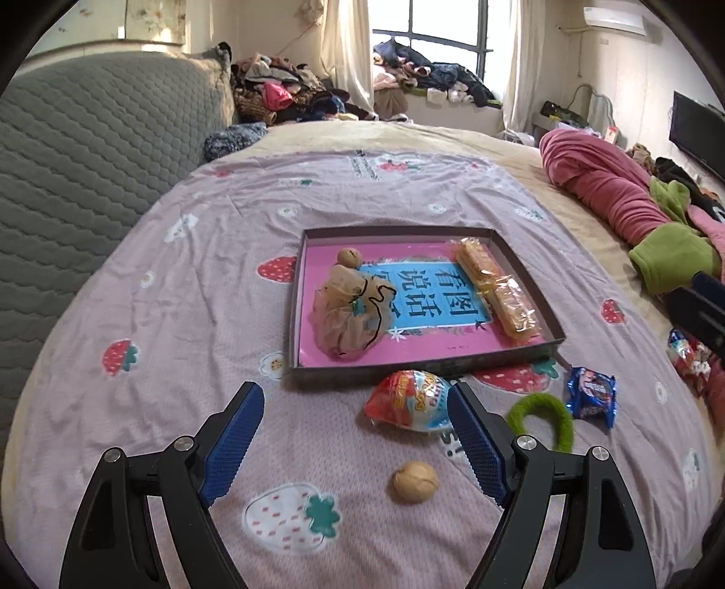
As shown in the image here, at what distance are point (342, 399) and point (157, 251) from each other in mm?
410

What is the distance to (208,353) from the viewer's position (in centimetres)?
26.7

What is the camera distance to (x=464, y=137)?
1.13m

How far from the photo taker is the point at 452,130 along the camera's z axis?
1.22 m

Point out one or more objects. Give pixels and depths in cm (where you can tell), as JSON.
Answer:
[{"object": "red egg-shaped snack bag", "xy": [410, 399], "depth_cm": 20.4}, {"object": "mesh pouch", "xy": [349, 313]}, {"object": "blue cookie packet", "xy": [592, 394], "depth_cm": 20.4}, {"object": "green ring", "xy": [551, 415]}, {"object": "shallow box", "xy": [435, 297], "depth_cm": 33.4}, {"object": "loose walnut", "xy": [415, 481], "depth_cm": 17.1}]

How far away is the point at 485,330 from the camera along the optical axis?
0.30 metres

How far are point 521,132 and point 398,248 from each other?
291.5 cm

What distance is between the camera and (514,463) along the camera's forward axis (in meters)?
0.07

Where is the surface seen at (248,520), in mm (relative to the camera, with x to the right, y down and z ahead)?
(-83, 159, 156)

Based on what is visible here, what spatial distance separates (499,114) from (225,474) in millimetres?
3213

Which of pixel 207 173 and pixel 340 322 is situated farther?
pixel 207 173

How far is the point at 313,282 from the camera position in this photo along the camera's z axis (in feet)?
1.14

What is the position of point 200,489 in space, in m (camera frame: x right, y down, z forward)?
(-0.044, 0.049, 0.056)

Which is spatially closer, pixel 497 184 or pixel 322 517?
pixel 322 517

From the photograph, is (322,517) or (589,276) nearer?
(322,517)

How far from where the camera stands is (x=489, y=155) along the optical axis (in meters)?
0.91

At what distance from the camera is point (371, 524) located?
0.535ft

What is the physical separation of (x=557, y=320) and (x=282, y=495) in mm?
336
